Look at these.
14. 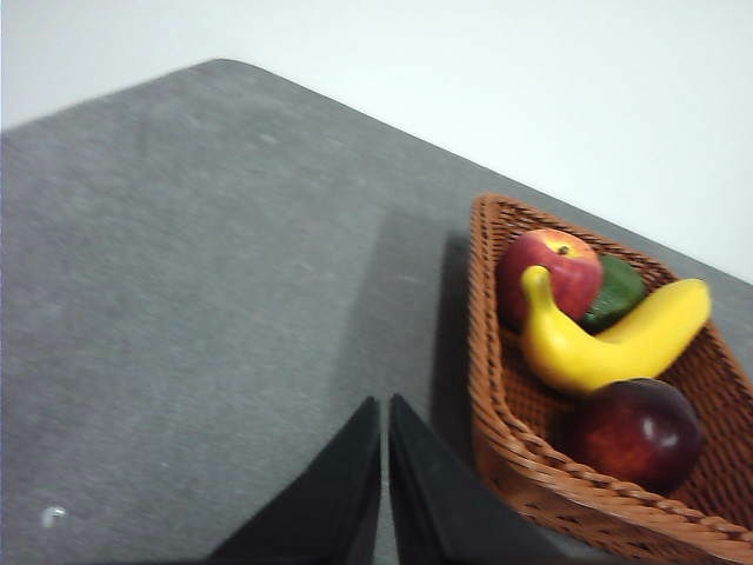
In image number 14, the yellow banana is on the right.
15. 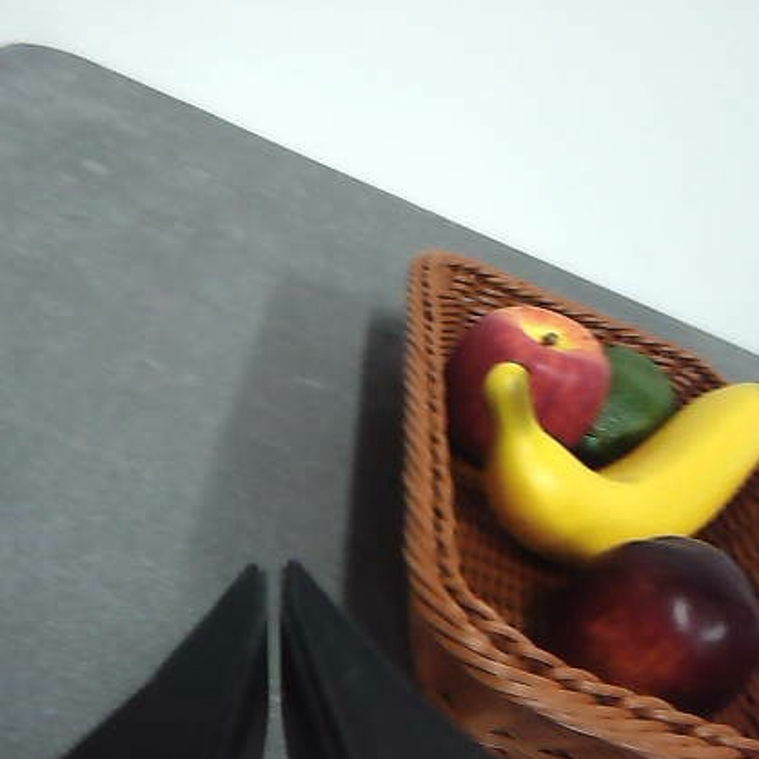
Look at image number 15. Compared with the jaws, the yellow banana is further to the right in the image.
